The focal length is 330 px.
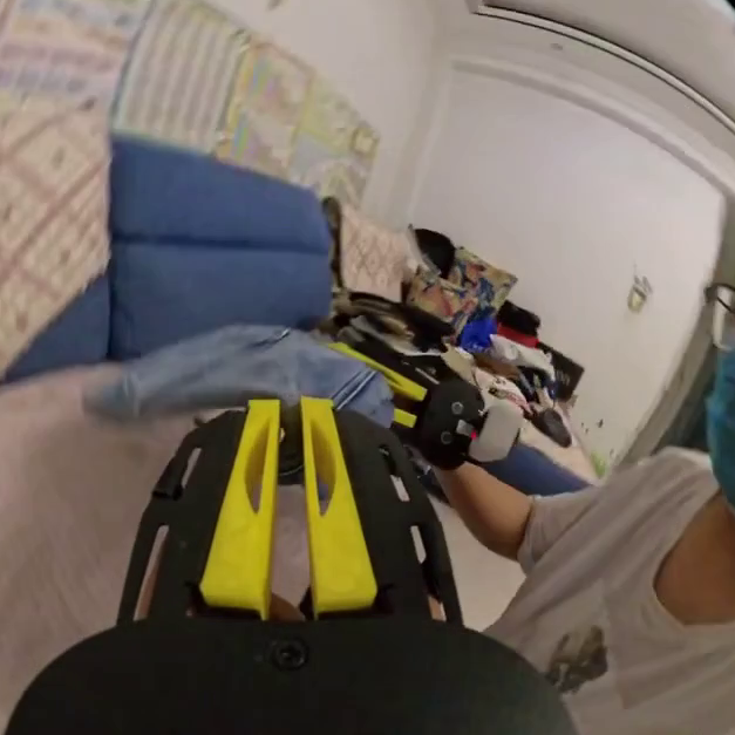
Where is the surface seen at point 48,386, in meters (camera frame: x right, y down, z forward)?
(-0.764, 0.025, 0.555)

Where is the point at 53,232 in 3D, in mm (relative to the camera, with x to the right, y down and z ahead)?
(-706, -349, 509)

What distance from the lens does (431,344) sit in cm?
132.9

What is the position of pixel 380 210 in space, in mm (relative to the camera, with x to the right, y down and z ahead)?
(171, -1539, 3110)

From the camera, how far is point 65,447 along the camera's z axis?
0.47 m

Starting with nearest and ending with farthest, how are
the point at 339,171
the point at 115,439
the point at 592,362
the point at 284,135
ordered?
the point at 115,439
the point at 284,135
the point at 339,171
the point at 592,362

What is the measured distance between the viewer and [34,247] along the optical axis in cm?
47.0

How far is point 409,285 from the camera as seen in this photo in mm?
2688

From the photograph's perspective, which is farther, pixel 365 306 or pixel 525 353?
pixel 525 353

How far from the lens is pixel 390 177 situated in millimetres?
3036

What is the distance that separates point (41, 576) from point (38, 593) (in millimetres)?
31

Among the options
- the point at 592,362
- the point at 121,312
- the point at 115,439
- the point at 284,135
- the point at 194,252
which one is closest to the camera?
the point at 115,439

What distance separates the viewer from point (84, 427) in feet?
1.77

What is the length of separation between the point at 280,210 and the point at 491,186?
259.9 centimetres

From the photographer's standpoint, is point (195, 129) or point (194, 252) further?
point (195, 129)

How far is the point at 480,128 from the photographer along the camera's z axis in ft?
9.44

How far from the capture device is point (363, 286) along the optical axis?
2112 mm

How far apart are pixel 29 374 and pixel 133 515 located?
0.48 metres

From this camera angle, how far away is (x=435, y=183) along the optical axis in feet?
10.53

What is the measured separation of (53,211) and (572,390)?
150.35 inches

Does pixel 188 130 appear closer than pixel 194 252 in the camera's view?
No

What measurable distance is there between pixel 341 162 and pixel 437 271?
1.31 meters

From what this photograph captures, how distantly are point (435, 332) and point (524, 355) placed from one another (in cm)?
176.2
